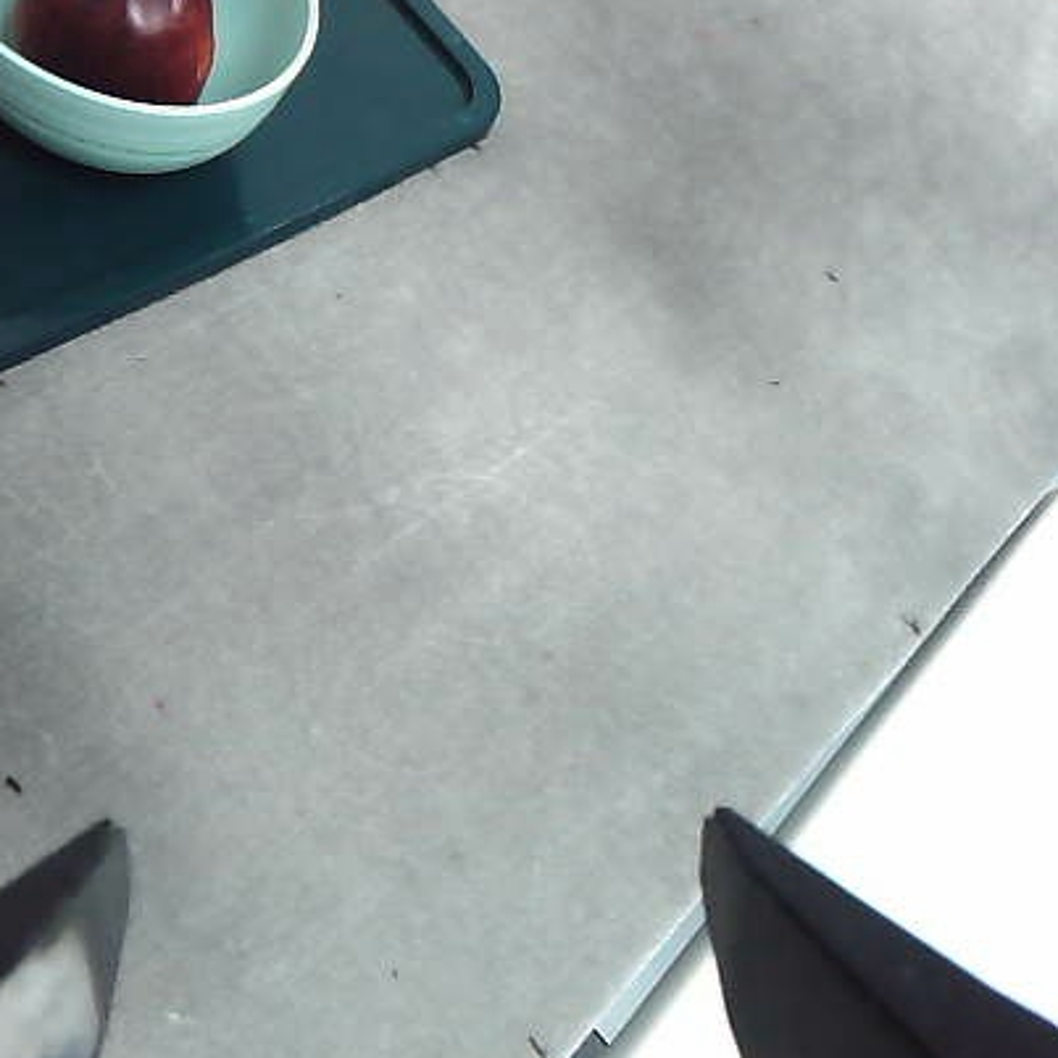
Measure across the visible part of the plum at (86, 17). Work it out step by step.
Real span ≈ 6.0 cm
Endpoints: (14, 17), (214, 17)
Span in pixels = 214 - 14 = 200 px
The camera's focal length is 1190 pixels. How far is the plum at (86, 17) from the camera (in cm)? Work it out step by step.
Distance = focal length * real span / span in pixels = 1190 * 6.0 / 200 = 35.7 cm
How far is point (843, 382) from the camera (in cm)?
48.8
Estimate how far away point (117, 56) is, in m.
0.36
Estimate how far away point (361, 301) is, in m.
0.42
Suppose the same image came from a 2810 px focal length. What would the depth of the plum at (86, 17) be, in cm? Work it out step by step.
Distance = focal length * real span / span in pixels = 2810 * 6.0 / 200 = 84.3 cm
